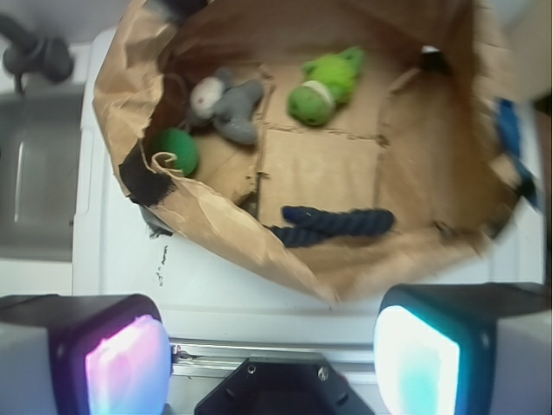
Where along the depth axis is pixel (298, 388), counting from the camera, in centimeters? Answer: 23.1 cm
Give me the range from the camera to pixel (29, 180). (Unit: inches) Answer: 13.5 in
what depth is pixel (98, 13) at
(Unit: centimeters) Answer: 25.1 cm
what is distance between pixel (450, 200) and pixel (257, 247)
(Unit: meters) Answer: 0.200 m
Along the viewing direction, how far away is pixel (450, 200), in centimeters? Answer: 23.9 cm
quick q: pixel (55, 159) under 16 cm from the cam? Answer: no
